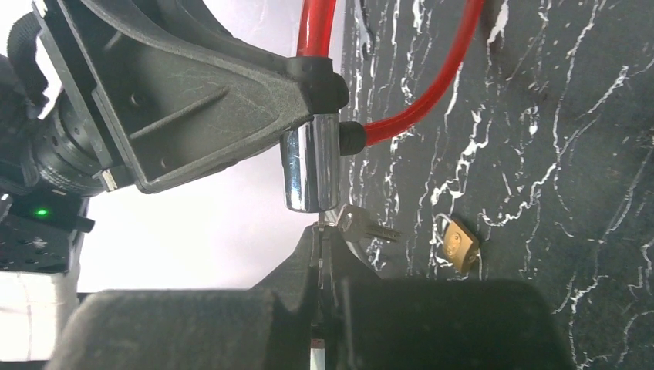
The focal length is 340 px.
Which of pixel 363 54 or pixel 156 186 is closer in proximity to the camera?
pixel 156 186

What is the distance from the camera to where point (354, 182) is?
580mm

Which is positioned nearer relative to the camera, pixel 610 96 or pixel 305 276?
pixel 305 276

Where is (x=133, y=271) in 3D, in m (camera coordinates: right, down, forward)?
(-0.442, 0.189, 0.753)

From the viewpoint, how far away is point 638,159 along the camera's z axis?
16.3 cm

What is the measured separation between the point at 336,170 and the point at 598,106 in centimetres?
15.4

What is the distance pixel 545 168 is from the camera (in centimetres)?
21.3

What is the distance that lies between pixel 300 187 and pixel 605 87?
0.566ft

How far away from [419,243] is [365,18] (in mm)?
329

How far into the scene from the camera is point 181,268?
783mm

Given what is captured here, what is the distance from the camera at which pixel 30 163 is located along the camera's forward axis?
0.660ft

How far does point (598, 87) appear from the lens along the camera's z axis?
17.9 centimetres

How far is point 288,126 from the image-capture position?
0.122 m

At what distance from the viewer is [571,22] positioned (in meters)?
0.191

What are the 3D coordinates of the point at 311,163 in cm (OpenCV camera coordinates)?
(-0.6, -1.0, 13.0)

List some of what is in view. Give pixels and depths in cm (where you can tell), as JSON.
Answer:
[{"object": "small silvery key", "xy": [321, 223]}, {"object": "small brass padlock", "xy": [458, 245], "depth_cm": 28.9}]

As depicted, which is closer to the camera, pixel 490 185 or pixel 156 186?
pixel 156 186

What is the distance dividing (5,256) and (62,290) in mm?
69
